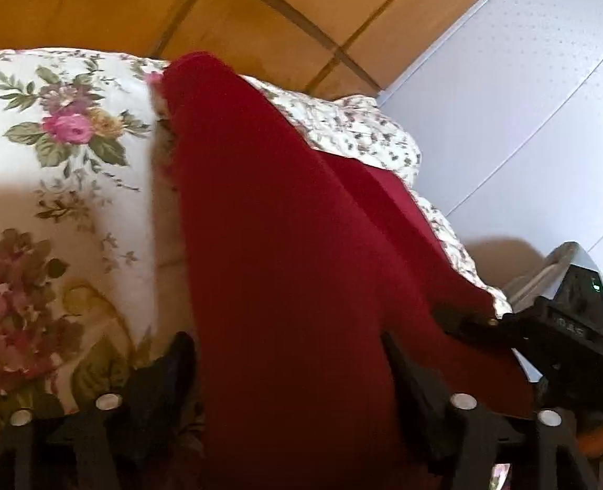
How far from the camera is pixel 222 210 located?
0.363ft

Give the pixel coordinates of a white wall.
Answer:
(574, 91)

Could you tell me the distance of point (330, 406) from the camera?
7.8 centimetres

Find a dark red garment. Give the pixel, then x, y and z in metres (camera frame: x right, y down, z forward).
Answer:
(286,248), at (-0.005, 0.001, 0.101)

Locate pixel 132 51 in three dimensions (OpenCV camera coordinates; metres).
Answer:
(-0.189, -0.225, 0.284)

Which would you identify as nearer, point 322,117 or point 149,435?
point 149,435

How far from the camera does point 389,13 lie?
55.1 centimetres

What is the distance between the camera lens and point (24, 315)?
7.2cm

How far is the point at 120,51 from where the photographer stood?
0.272 meters

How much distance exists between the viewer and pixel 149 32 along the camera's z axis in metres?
0.280

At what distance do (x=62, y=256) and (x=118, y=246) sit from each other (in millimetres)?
27

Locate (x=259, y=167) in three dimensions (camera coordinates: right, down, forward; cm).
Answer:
(-1.5, -2.9, 11.8)

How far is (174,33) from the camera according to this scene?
0.306 meters

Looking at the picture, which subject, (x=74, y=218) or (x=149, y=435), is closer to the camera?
(x=149, y=435)

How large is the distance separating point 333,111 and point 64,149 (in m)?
0.590

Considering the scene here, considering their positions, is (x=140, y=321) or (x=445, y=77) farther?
(x=445, y=77)

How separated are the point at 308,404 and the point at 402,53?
3.070ft

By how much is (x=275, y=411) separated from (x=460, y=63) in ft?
3.509

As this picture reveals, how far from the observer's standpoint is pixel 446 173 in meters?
0.905
